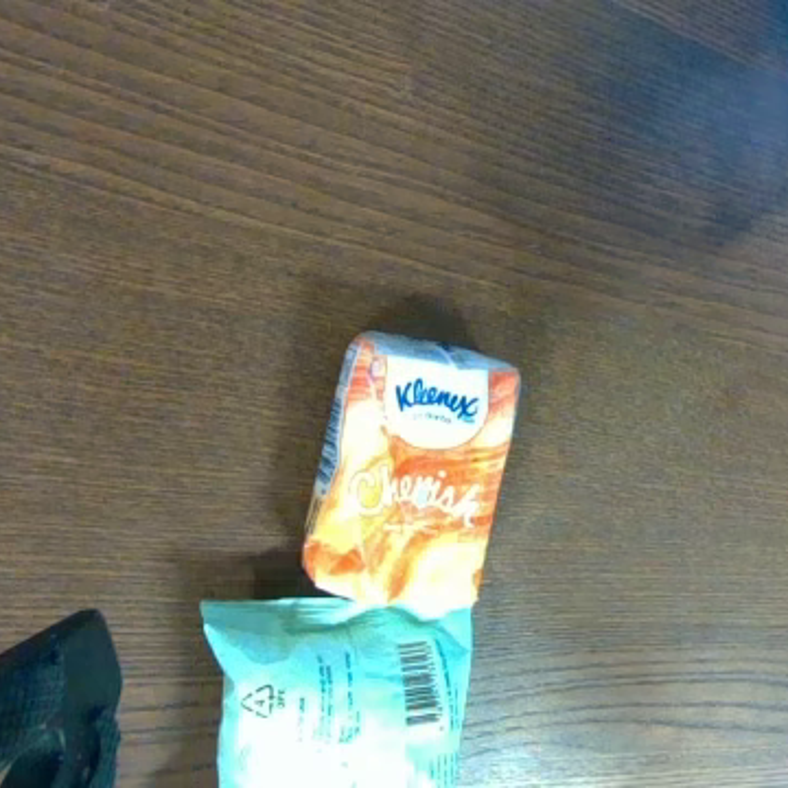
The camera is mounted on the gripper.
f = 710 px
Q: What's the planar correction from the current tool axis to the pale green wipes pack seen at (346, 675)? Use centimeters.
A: 3.5 cm left and 8.9 cm down
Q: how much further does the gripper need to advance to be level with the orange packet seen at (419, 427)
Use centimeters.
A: roughly 11.2 cm
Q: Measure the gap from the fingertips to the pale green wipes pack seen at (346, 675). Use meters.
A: roughly 0.122 m
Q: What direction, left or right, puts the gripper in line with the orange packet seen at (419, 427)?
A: left
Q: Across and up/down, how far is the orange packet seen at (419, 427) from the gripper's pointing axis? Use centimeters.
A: 1.5 cm left and 2.8 cm down
